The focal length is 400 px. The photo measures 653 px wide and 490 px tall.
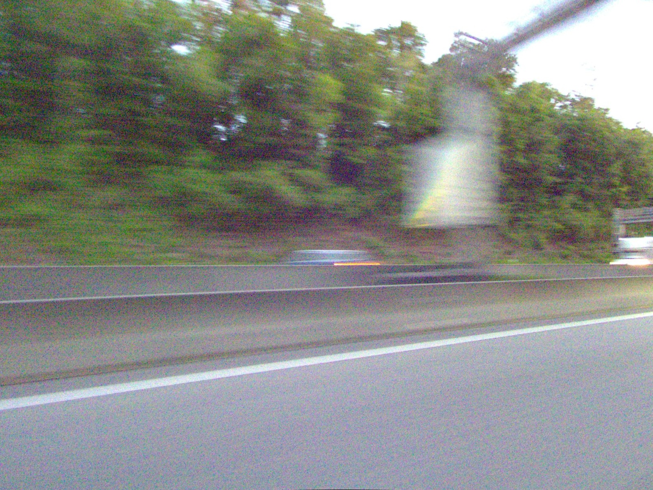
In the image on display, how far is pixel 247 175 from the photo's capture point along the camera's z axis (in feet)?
113

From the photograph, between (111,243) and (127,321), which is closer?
(127,321)

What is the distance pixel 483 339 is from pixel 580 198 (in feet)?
217

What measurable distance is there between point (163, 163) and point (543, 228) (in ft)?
151

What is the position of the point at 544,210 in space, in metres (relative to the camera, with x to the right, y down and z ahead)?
(30.84, -4.74, 55.46)

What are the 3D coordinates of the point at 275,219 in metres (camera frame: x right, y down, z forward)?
(-4.39, -2.11, 35.09)

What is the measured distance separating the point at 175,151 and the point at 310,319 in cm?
3440

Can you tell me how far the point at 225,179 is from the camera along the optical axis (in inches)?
1372

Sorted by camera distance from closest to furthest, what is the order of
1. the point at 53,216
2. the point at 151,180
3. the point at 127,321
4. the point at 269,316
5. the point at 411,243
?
the point at 127,321 < the point at 269,316 < the point at 53,216 < the point at 151,180 < the point at 411,243

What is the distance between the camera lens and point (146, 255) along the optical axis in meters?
27.4

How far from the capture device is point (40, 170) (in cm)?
2803

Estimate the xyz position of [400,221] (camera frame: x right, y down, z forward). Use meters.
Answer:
(7.33, -2.20, 39.01)

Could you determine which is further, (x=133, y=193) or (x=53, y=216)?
(x=133, y=193)

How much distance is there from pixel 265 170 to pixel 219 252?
27.9 feet

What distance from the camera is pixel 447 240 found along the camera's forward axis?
43252 millimetres

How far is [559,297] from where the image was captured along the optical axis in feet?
30.2

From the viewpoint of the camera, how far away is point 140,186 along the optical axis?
35.0m

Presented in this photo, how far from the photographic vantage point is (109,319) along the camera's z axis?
495 centimetres

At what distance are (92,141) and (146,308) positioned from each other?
115 ft

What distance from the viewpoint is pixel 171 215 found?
3243 cm

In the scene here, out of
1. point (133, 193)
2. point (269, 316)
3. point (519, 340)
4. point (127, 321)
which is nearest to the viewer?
point (127, 321)

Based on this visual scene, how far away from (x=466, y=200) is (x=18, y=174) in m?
29.2

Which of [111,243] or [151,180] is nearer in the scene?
[111,243]
